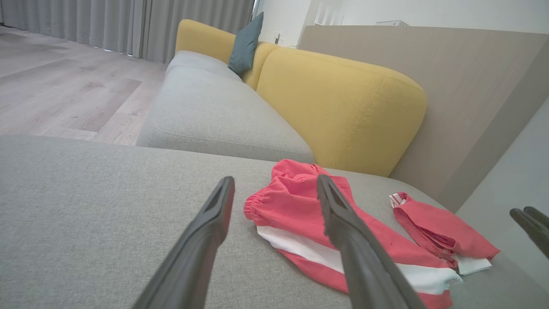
<question>Determine whether the pale wood-plank floor at (54, 85) is positioned at a distance of less than 70cm from the camera.
1: No
2: Yes</question>
<answer>1</answer>
<question>Range to the spot at pixel (87, 223)?
1: 101.3cm
2: 46.3cm
3: 21.2cm
4: 221.4cm</question>
<answer>3</answer>
<question>need distance the pale wood-plank floor at (54, 85) to the teal throw cushion at (245, 45)
1: 273.5cm
2: 136.6cm
3: 547.6cm</question>
<answer>2</answer>
